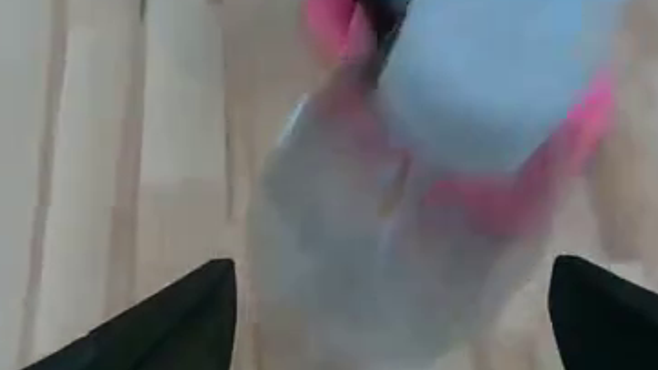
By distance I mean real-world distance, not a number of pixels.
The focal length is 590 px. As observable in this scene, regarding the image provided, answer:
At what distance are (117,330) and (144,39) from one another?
0.303 metres

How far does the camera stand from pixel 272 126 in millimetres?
333

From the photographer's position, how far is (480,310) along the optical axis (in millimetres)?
302

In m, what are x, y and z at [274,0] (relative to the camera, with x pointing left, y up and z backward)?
(0.033, 0.114, -0.367)

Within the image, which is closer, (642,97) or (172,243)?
(172,243)

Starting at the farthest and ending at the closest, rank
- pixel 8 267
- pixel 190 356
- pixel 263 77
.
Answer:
pixel 263 77 > pixel 8 267 > pixel 190 356

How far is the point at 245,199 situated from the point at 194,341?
0.237 m

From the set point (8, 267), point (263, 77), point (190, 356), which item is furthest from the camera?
point (263, 77)

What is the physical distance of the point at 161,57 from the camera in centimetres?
34.3

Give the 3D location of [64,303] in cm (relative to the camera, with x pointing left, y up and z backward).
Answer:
(12.5, -5.6, -28.3)

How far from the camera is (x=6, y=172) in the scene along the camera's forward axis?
306 millimetres

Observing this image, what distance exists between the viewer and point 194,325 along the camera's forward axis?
79mm

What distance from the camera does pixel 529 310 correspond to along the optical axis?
0.306 m

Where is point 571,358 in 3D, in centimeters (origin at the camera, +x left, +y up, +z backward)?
(-4.0, -2.9, -9.6)

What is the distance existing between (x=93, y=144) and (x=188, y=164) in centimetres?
5.1

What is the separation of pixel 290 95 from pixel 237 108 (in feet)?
0.102

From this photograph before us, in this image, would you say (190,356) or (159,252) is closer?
(190,356)

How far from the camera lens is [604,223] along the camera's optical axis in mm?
331

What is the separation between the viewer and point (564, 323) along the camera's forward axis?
0.099 m

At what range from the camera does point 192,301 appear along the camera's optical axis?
0.267 feet

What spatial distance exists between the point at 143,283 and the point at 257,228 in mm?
62

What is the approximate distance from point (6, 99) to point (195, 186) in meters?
0.114

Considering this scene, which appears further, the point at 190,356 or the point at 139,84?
the point at 139,84
